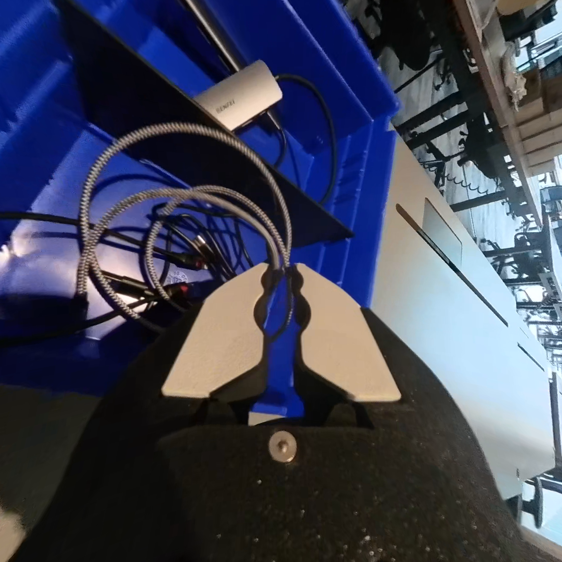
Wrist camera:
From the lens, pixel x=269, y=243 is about 140 mm away.
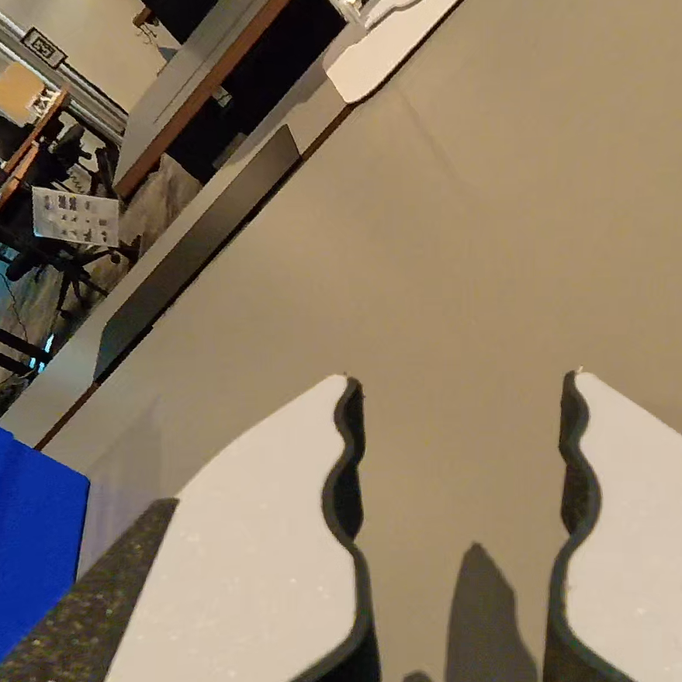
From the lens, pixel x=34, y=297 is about 5415 mm away.
